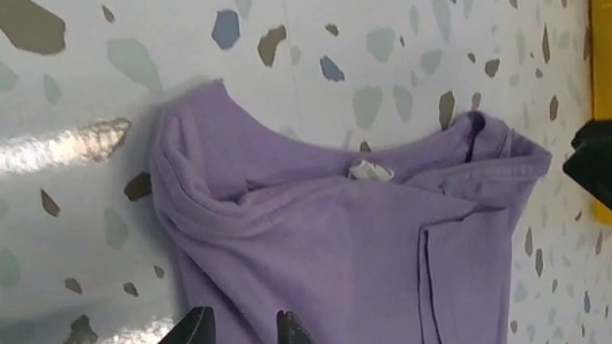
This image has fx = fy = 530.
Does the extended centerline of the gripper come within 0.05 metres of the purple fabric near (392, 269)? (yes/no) No.
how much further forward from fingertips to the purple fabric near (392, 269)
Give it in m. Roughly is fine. About 0.08 metres.
